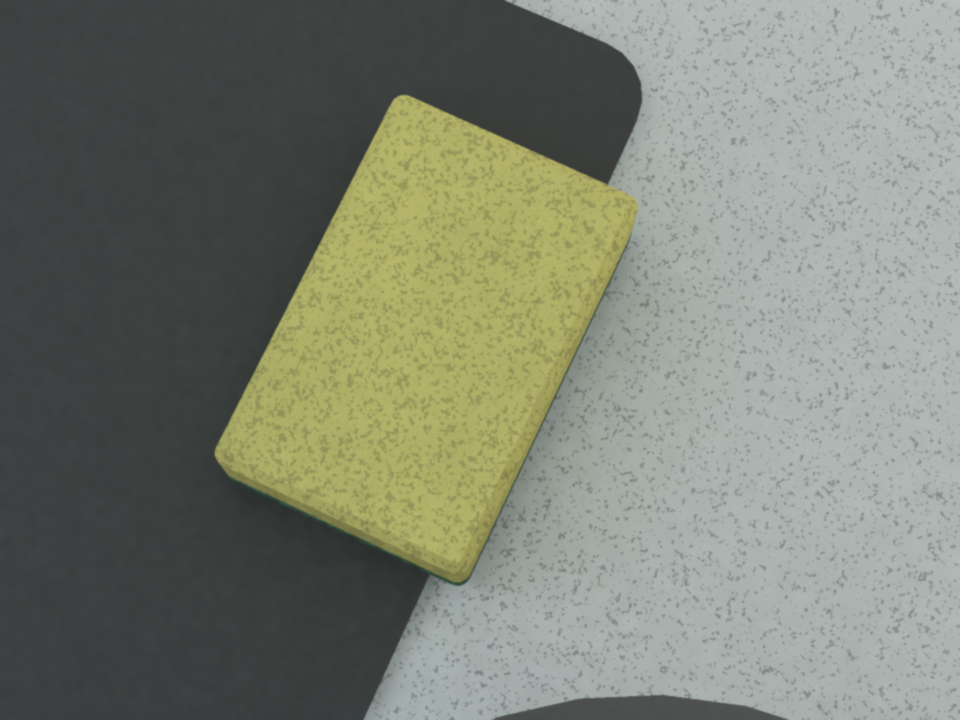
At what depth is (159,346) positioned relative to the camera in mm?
427

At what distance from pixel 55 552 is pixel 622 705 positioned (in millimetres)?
257

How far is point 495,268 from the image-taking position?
0.406 metres

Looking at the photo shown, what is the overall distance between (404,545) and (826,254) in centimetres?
11.5

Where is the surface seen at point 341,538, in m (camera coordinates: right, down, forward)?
(-0.029, 0.037, 0.418)

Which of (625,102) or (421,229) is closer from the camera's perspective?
(421,229)

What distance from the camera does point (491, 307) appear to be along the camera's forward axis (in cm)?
40.4

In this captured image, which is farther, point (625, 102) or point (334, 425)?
point (625, 102)

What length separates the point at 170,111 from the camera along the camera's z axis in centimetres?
43.9

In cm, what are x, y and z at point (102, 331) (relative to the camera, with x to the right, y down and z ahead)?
(-8.1, -0.6, 42.8)

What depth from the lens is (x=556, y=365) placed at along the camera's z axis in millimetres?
402

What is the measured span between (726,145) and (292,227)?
97mm

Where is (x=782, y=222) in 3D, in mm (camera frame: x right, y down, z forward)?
(66, -30, 436)

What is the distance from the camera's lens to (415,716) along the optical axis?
1.354ft

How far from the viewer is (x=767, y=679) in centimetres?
41.4

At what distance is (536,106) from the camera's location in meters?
0.440

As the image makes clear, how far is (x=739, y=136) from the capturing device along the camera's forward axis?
1.446 ft

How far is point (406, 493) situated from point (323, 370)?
3.0 cm

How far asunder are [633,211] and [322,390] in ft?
0.242

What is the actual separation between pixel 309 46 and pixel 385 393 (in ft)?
0.293
